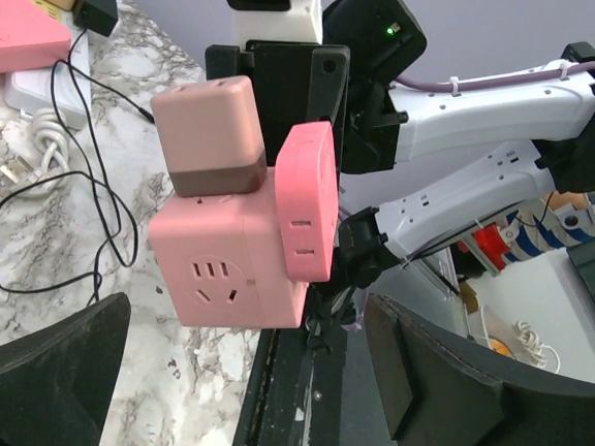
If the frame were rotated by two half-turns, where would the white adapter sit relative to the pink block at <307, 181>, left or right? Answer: left
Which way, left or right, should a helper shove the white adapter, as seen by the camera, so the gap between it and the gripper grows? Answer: left
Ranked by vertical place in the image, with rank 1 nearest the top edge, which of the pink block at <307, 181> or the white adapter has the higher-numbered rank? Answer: the pink block
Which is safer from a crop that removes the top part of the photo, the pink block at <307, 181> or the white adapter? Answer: the pink block
